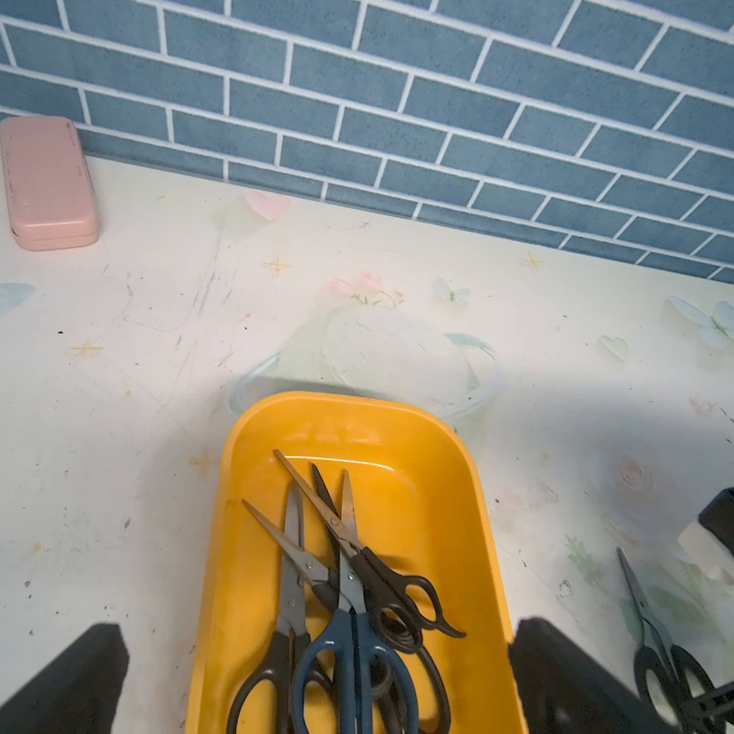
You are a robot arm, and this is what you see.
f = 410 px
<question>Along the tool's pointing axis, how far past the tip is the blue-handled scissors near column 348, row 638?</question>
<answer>8.6 cm.</answer>
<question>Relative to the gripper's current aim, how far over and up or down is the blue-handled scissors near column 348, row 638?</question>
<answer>Right by 1.7 cm, down by 13.4 cm.</answer>
